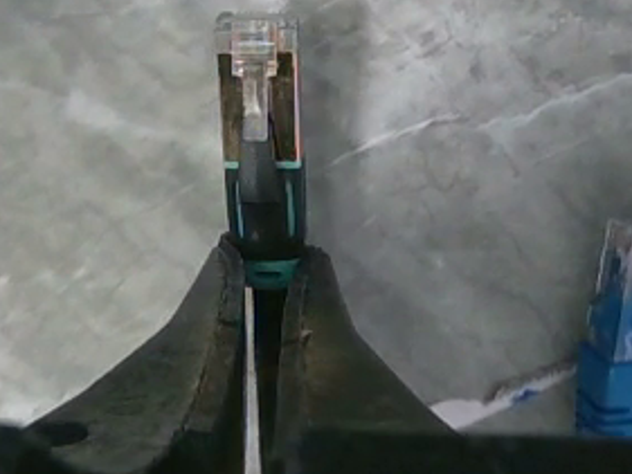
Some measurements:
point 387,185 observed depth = 14.8 centimetres.
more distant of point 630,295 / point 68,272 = Point 68,272.
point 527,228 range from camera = 14.5 centimetres.
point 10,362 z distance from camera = 18.2 centimetres.
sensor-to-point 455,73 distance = 13.8 centimetres.
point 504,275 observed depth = 14.9 centimetres.
